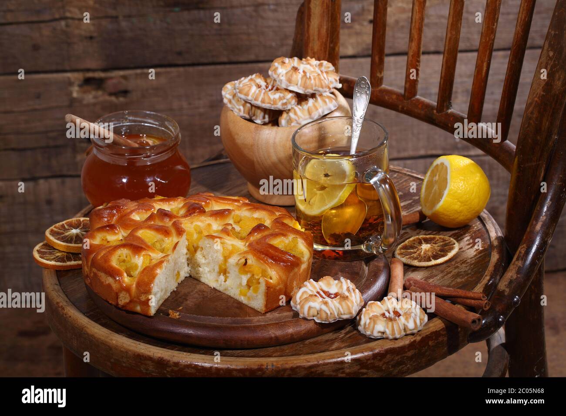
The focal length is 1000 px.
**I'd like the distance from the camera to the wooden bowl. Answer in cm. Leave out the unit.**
93.5

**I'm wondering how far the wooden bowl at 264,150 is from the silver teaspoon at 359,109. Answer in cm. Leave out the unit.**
9.7

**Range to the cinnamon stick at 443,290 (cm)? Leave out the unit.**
82.5

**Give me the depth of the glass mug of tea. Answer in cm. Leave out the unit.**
85.7

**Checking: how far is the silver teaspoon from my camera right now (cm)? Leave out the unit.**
91.7

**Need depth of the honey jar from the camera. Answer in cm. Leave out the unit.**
93.6

